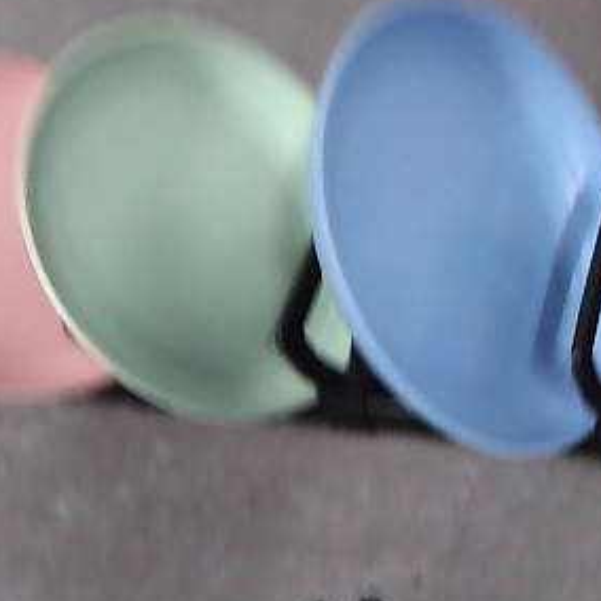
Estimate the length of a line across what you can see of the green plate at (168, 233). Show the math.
True span ≈ 19.0 cm
Edges: (167, 17), (170, 409)
Apparent span = sqrt((170 - 167)^2 + (409 - 17)^2) = 392 px
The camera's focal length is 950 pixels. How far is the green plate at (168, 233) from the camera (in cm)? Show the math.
Distance = focal length * true span / apparent span = 950 * 19.0 / 392 = 46.0 cm
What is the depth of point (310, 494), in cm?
47.4
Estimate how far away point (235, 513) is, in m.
0.483
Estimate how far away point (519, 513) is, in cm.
43.3
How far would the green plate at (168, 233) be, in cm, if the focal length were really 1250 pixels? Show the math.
Distance = focal length * true span / apparent span = 1250 * 19.0 / 392 = 60.6 cm
